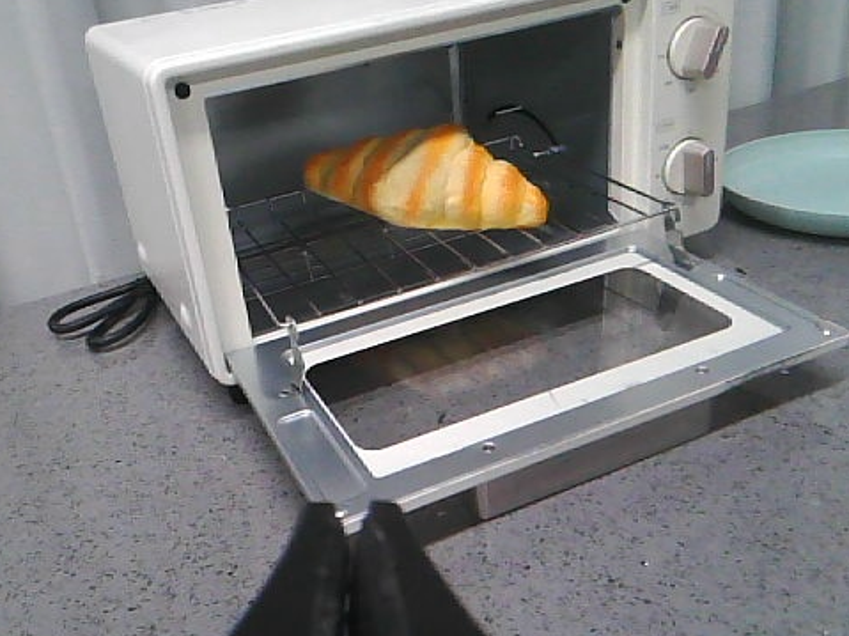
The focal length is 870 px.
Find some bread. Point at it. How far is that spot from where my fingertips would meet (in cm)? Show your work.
Where the fingertips would meet: pixel (347, 565), depth ≈ 11.6 cm
Bread: pixel (417, 176), depth ≈ 50.2 cm
Ahead = object depth − fingertip depth = 50.2 − 11.6 = 38.6 cm
Right of the fingertips ≈ 3.9 cm
Down from the fingertips ≈ -11.4 cm
Straight-line distance = √(ahead² + right² + down²) = √(38.6² + 3.9² + (-11.4)²) = 40.4 cm
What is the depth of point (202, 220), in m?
0.452
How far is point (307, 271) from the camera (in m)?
0.582
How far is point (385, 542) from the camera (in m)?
0.098
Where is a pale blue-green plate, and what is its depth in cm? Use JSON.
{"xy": [842, 183], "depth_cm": 69.8}
